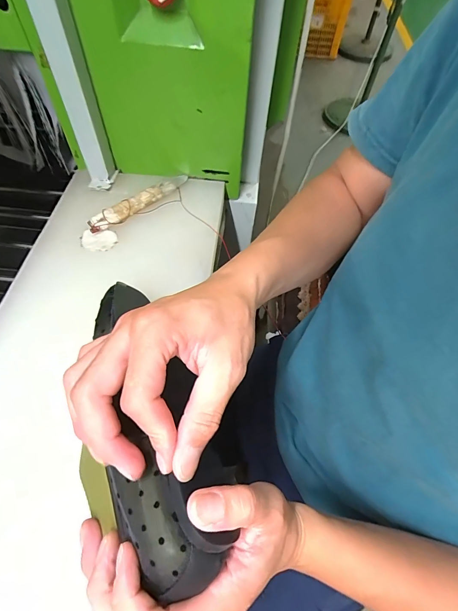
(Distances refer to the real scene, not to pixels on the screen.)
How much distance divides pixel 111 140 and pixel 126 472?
45.3 centimetres

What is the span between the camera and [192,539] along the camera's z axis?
0.579 ft

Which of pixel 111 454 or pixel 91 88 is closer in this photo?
pixel 111 454

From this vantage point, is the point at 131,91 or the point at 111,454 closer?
the point at 111,454

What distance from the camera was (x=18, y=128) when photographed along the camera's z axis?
485 millimetres

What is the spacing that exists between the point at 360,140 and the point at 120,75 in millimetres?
288

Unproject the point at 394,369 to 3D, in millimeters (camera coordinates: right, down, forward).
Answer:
(138, 54, 269)

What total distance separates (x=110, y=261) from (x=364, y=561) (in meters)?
0.408

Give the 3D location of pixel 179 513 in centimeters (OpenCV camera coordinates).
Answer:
(-2.9, 12.3, 18.4)

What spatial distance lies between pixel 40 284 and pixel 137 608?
342 mm

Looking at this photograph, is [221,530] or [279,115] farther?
[279,115]

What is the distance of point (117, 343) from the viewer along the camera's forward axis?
0.200 m

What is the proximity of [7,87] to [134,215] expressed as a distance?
0.810 ft

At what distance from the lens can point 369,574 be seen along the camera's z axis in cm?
24.3

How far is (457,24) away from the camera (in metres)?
0.225

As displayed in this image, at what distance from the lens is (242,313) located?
0.225 m

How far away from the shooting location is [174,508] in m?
0.187

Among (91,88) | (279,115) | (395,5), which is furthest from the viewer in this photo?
(395,5)

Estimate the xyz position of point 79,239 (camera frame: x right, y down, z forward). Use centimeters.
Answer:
(-20.1, -8.7, 42.6)

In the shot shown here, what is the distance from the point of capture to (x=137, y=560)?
18.3 centimetres

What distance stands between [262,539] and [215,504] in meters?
0.058

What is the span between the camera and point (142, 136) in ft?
1.555

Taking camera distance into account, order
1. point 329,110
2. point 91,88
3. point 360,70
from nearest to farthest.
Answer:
point 91,88 < point 329,110 < point 360,70
